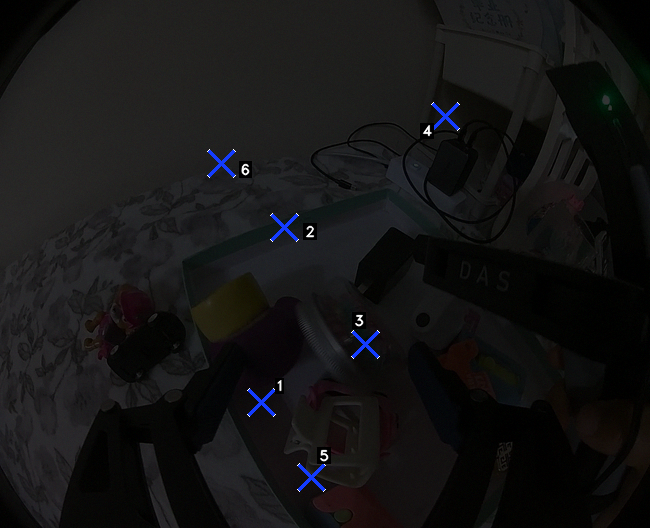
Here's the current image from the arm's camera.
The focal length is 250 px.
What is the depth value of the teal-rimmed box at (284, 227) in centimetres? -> 22.7 centimetres
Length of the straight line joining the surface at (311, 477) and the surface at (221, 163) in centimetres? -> 42.4 centimetres
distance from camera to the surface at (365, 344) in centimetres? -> 13.5 centimetres
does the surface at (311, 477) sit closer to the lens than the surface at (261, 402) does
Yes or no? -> Yes
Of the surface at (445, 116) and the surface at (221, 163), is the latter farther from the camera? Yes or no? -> No
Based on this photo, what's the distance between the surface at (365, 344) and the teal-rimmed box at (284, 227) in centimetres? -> 13.8 centimetres
